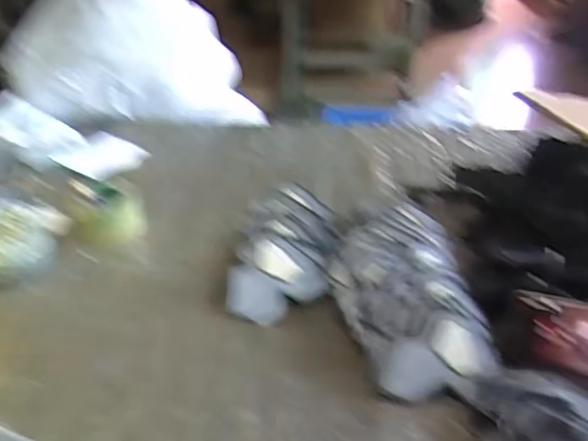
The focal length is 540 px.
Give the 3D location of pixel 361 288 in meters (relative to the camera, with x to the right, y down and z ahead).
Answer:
(0.084, 0.086, 0.672)

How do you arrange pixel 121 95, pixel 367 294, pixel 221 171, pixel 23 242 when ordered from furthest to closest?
pixel 121 95
pixel 221 171
pixel 23 242
pixel 367 294

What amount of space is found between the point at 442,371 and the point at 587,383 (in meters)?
0.150

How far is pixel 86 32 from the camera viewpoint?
118.2cm

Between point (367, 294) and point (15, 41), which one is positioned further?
point (15, 41)

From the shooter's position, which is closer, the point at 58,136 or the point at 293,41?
the point at 58,136

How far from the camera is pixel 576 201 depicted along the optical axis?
78.7 centimetres

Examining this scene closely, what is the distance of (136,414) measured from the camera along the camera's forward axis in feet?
1.877

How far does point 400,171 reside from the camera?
0.980m

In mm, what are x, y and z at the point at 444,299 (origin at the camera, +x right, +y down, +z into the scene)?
(173, 92, 618)

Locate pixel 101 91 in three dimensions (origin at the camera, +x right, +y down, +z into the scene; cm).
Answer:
(-39.5, -26.4, 111.2)

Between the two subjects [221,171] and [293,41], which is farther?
[293,41]

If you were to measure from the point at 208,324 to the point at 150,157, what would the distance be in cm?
50.7

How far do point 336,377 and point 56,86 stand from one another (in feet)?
2.773

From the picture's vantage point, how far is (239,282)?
0.703 metres

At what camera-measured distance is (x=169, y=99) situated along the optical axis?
1.151 m

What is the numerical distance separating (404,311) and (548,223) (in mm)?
352

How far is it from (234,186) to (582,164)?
0.545 meters

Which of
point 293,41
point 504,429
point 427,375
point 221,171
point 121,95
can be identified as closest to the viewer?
point 504,429

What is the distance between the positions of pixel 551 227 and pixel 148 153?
0.751 m

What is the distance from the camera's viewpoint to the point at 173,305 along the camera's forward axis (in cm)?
69.1

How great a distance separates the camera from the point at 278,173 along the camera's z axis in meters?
0.987

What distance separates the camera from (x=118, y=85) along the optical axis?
1.114m
